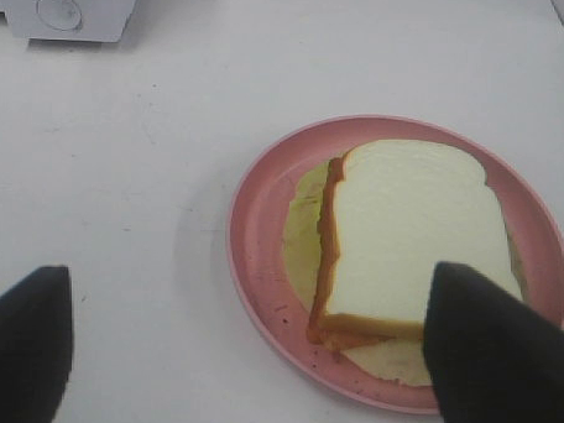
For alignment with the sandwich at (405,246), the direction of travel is right.
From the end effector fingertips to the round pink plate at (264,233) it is 29 centimeters.
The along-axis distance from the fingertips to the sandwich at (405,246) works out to 21 centimeters.
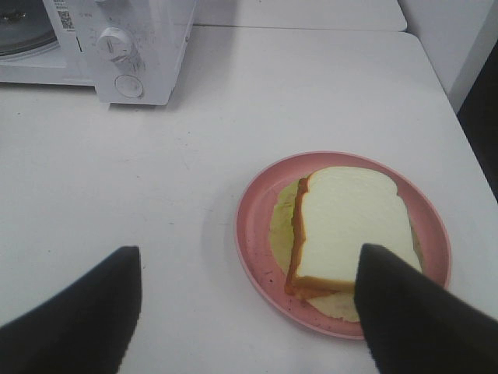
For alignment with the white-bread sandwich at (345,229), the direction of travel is right.
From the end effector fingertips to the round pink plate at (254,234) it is 29 centimeters.
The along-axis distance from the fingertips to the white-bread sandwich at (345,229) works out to 21 centimeters.
